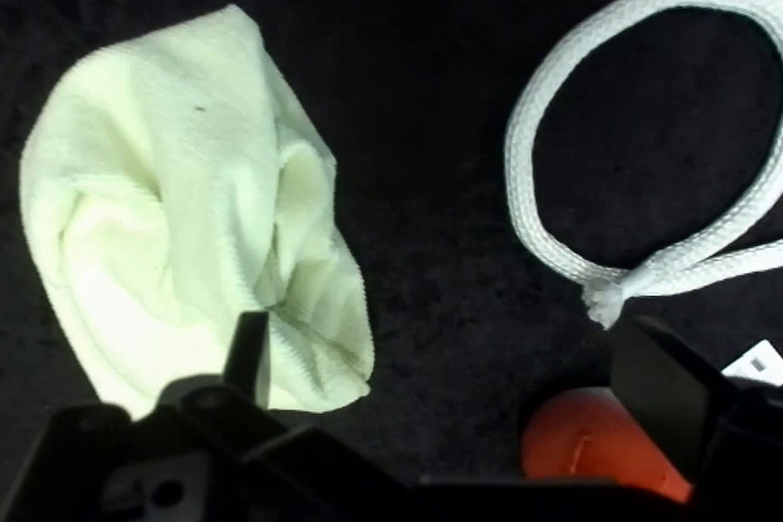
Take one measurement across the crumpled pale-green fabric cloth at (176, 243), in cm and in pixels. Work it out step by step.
True size ≈ 15.6 cm
Edges: (44, 288), (333, 190)
Size in pixels = √((333 − 44)² + (288 − 190)²) = 305 px
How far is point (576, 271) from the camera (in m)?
0.35
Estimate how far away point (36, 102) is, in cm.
31.1
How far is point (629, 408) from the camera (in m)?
0.15
